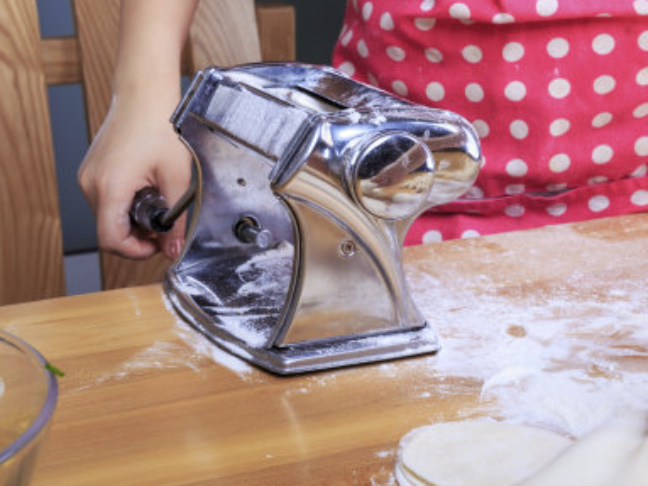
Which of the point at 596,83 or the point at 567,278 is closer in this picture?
the point at 567,278

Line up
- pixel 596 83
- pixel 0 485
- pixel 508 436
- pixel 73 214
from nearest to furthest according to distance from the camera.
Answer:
pixel 0 485 → pixel 508 436 → pixel 596 83 → pixel 73 214

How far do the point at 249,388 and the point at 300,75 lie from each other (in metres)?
0.29

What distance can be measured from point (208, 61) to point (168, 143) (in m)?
0.46

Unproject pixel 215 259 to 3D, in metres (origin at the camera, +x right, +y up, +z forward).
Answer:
(-0.11, -0.02, 1.14)

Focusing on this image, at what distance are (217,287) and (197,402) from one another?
204 mm

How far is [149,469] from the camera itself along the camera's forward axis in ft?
2.65

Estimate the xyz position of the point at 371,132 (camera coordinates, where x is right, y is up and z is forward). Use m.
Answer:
(0.04, 0.08, 0.86)

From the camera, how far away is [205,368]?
38.0 inches

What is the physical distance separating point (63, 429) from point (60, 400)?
0.05 metres

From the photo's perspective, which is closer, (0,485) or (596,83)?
(0,485)

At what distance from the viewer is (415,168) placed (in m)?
0.87

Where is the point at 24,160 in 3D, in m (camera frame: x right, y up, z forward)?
(-0.42, 0.12, 1.60)

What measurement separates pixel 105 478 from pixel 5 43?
0.92m

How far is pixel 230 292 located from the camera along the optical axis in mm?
1081

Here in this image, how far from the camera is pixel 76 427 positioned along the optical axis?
34.3 inches

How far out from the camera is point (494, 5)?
1.30 m

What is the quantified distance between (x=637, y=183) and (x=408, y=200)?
22.9 inches

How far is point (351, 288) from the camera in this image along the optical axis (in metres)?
0.96

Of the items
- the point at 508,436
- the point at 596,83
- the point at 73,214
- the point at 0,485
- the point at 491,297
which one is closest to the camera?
the point at 0,485

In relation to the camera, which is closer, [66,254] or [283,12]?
[283,12]

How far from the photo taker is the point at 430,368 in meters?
0.95

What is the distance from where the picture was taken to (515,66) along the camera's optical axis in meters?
1.32
